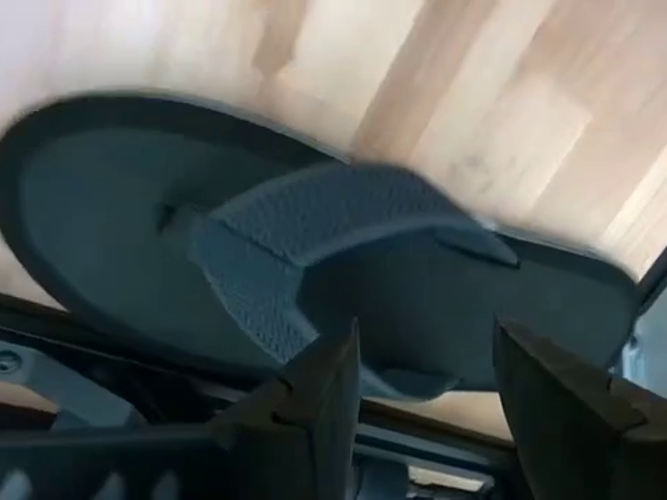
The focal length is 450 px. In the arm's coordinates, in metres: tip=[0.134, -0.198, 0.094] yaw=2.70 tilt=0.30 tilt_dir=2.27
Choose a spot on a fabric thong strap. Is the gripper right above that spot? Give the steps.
Fabric thong strap: pixel (292, 221)
Where the gripper would land: (351, 200)
Gap right in the picture ≈ -0.027 m
Gap up in the picture ≈ 0.010 m (measured parallel to the ground, though from here the point appears below the landing spot)
Picture right, in the arm's axes = (cos(yaw), sin(yaw)) = (cos(2.70), sin(2.70)) = (-0.904, 0.427)
Picture up, in the arm's axes = (-sin(yaw), cos(yaw)) = (-0.427, -0.904)
Move = gap right · picture right + gap up · picture up = -0.027 · (-0.904, 0.427) + 0.010 · (-0.427, -0.904) = (0.020, -0.021) m
New position = tip + move = (0.134, -0.198) + (0.020, -0.021) = (0.154, -0.219) m
Distance to move = √(0.020² + (-0.021)²) = 0.029 m
Lined up (within 0.02 m)? 0.029 ≥ 0.02, so no
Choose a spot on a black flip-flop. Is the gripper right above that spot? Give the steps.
Black flip-flop: pixel (203, 234)
Where the gripper would land: (351, 200)
Gap right in the picture ≈ -0.055 m
Gap up in the picture ≈ 0.008 m (measured parallel to the ground, though from here the point appears below the landing spot)
Picture right, in the arm's axes = (cos(yaw), sin(yaw)) = (cos(2.70), sin(2.70)) = (-0.904, 0.427)
Picture up, in the arm's axes = (-sin(yaw), cos(yaw)) = (-0.427, -0.904)
Move = gap right · picture right + gap up · picture up = -0.055 · (-0.904, 0.427) + 0.008 · (-0.427, -0.904) = (0.046, -0.031) m
New position = tip + move = (0.134, -0.198) + (0.046, -0.031) = (0.180, -0.229) m
Distance to move = √(0.046² + (-0.031)²) = 0.055 m
Lined up (within 0.02 m)? 0.055 ≥ 0.02, so no
